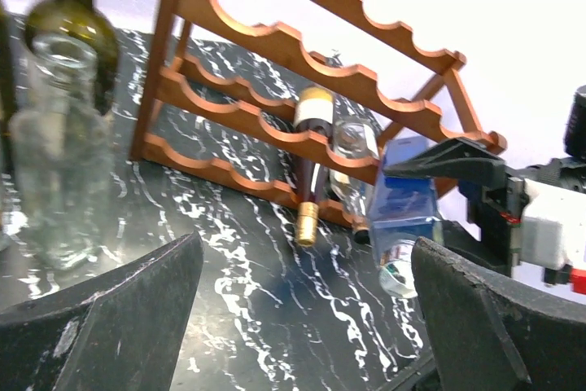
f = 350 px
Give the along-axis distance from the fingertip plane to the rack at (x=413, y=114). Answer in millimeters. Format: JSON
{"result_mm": 260}

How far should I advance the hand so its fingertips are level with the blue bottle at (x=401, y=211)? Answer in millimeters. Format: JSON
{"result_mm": 121}

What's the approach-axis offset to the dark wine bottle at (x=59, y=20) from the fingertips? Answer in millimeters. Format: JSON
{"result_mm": 211}

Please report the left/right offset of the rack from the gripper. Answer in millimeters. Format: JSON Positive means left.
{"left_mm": -125}

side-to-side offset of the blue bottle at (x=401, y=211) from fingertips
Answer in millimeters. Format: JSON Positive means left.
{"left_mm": -88}

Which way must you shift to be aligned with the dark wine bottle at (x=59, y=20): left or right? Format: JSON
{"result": "left"}

